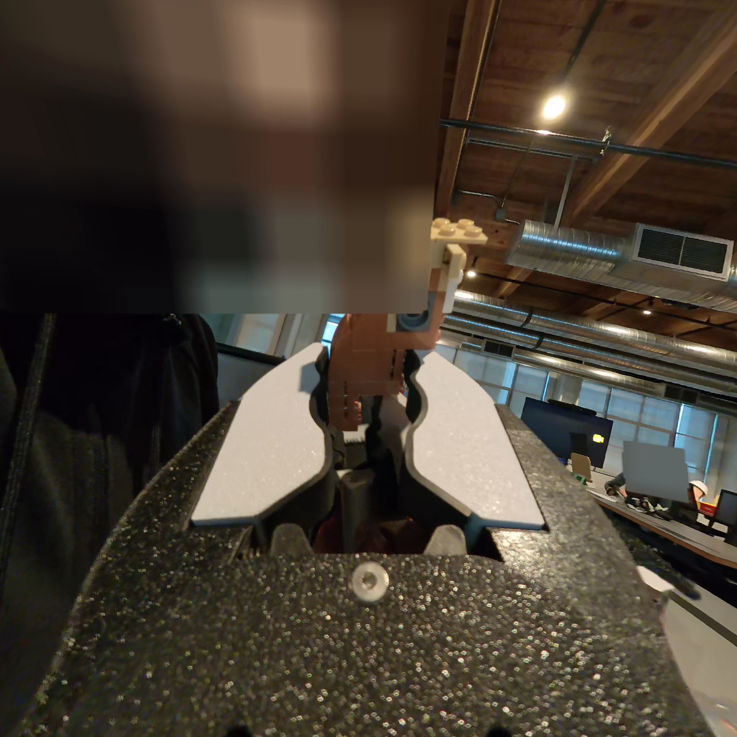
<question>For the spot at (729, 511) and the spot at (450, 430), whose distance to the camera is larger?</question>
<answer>spot at (729, 511)</answer>
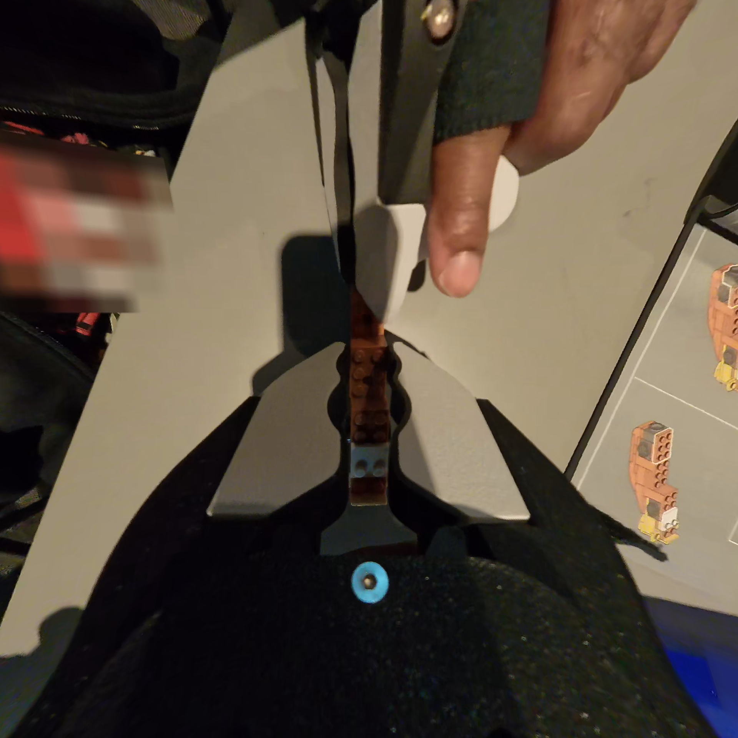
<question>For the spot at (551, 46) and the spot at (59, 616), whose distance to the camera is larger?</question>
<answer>spot at (59, 616)</answer>
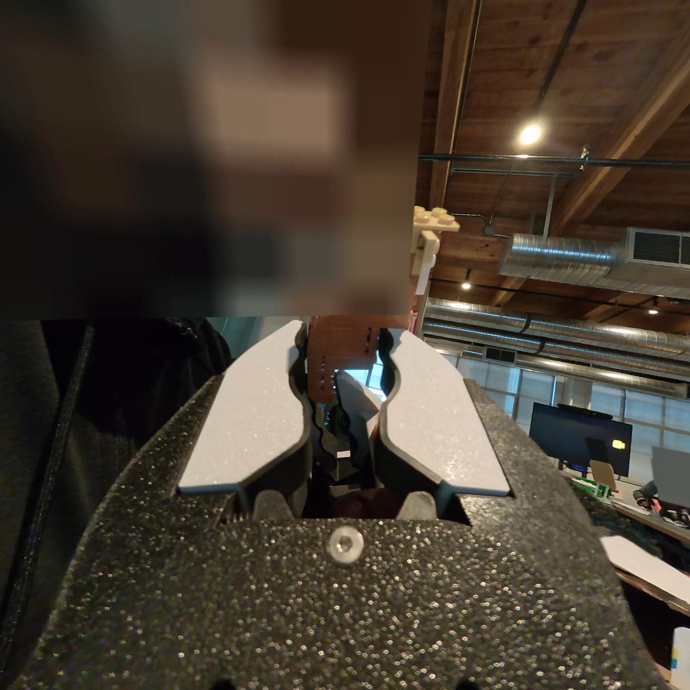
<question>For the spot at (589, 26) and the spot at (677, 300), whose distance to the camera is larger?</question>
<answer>spot at (677, 300)</answer>
